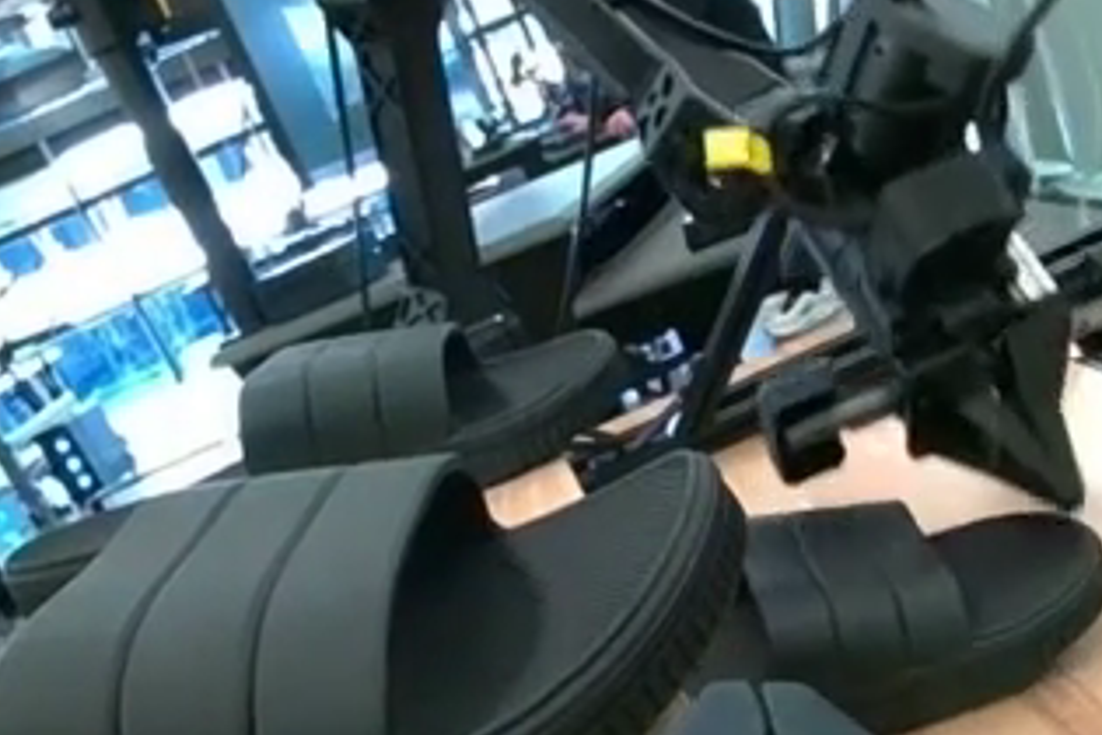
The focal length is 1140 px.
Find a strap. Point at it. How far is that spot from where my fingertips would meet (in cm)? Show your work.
Where the fingertips would meet: at (751, 721), depth ≈ 11.0 cm
Strap: at (344, 404), depth ≈ 38.2 cm
Forward = object depth - fingertip depth = 38.2 - 11.0 = 27.2 cm
Right of the fingertips ≈ -11.2 cm
Down from the fingertips ≈ -5.9 cm
Distance = √(forward² + right² + down²) = √(27.2² + (-11.2)² + (-5.9)²) = 30.0 cm
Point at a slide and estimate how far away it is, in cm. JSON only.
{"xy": [330, 663], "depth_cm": 19.4}
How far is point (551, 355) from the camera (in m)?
0.440
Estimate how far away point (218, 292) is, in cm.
123.2
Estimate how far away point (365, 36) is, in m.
0.617
